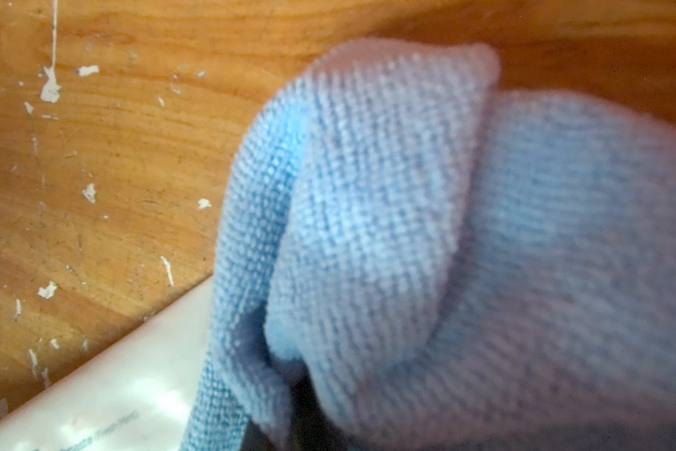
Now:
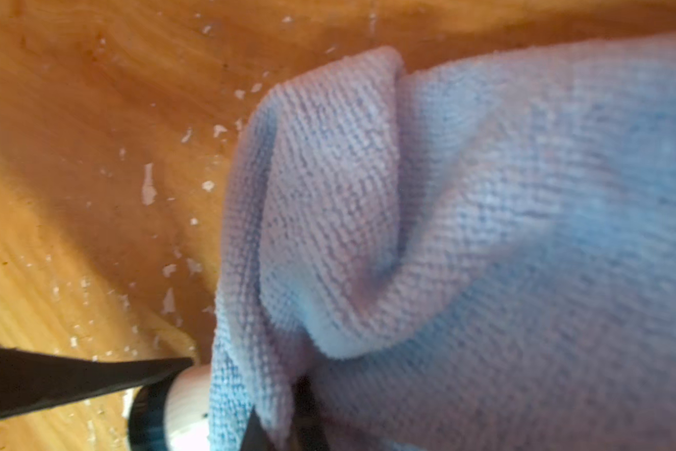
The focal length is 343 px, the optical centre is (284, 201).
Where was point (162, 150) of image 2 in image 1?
out of view
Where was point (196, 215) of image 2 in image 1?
out of view
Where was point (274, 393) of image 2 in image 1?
moved
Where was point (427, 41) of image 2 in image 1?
[69, 156]
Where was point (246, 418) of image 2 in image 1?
moved
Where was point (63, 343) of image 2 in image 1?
out of view
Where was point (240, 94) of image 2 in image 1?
out of view
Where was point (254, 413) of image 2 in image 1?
moved
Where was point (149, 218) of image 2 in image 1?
out of view
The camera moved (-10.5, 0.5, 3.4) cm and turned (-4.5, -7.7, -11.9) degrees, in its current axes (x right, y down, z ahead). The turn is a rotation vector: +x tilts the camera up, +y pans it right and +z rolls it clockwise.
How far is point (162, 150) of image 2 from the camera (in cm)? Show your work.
Match in image 1: out of view, so can't triangulate
Estimated depth ≈ 16.4 cm
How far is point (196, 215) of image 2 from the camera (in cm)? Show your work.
Match in image 1: out of view, so can't triangulate
Estimated depth ≈ 15.5 cm
